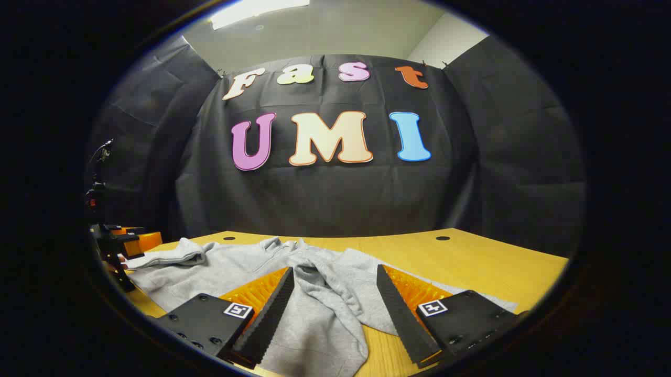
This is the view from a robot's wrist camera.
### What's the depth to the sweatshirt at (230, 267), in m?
0.308 m

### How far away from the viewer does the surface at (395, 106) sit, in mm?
726 mm

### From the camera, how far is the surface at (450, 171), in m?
0.678 m

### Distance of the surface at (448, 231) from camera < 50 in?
yep

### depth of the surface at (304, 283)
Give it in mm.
244 mm

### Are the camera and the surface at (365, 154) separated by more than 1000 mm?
nope

